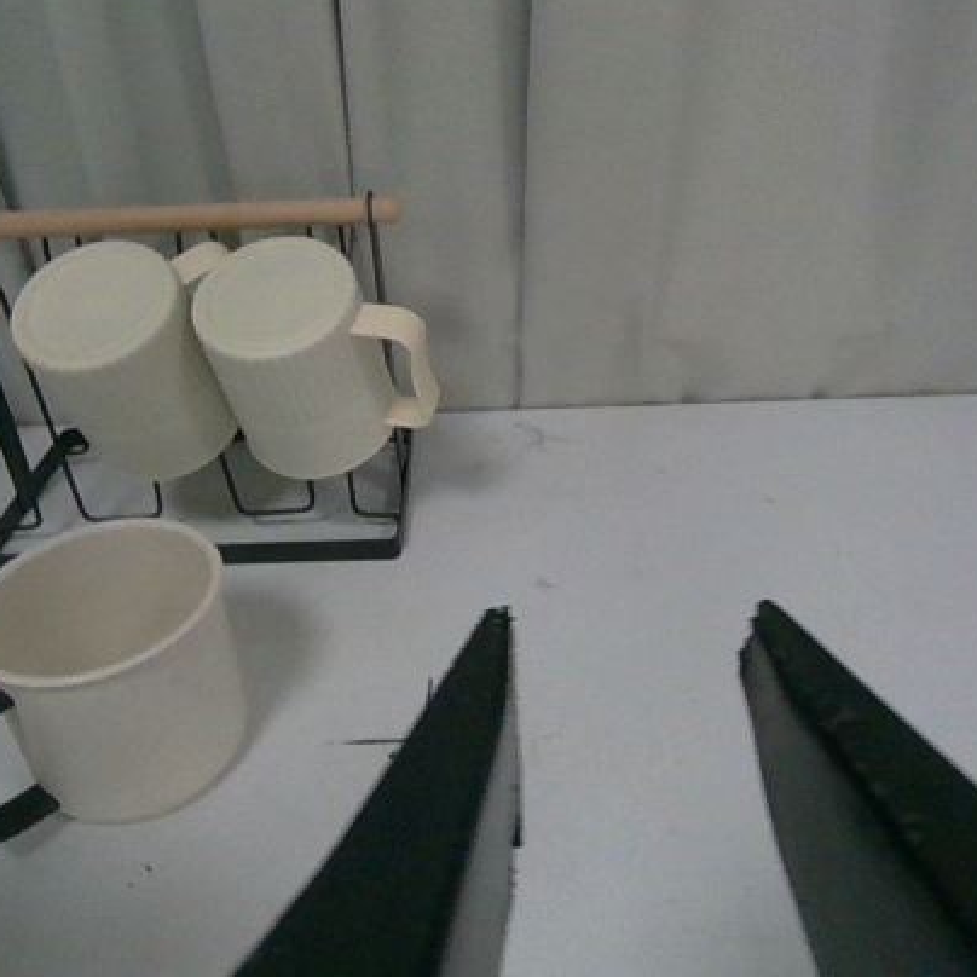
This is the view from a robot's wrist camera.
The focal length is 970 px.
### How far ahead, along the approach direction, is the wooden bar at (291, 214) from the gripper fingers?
Around 39 centimeters to go.

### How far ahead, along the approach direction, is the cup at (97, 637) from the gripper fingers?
Around 23 centimeters to go.

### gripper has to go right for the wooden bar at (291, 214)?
No

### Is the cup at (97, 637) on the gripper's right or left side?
Left, no doubt.

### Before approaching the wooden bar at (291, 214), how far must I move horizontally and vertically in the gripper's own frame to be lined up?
Shift 12 centimeters left and 9 centimeters down.

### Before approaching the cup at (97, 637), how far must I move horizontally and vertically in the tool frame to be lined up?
It's 19 centimeters left and 22 centimeters down in the gripper's frame.

